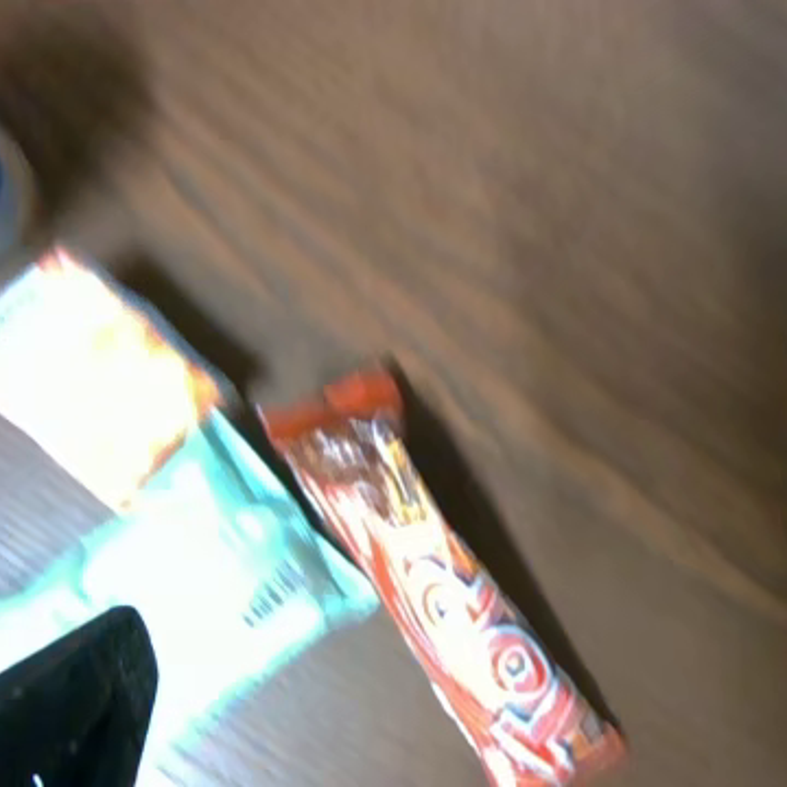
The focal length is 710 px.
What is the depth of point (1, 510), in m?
0.247
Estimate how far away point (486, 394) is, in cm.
27.8
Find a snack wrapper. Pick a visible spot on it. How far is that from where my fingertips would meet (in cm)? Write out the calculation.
Where the fingertips would meet: at (490, 651), depth: about 9.5 cm
Snack wrapper: at (68, 353), depth: about 22.8 cm
Ahead = object depth - fingertip depth = 22.8 - 9.5 = 13.3 cm
Right of the fingertips: about -13.7 cm
Down from the fingertips: about -4.7 cm
Total distance = sqrt(ahead^2 + right^2 + down^2) = sqrt(13.3^2 + (-13.7)^2 + (-4.7)^2) = 19.7 cm
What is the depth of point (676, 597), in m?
0.282
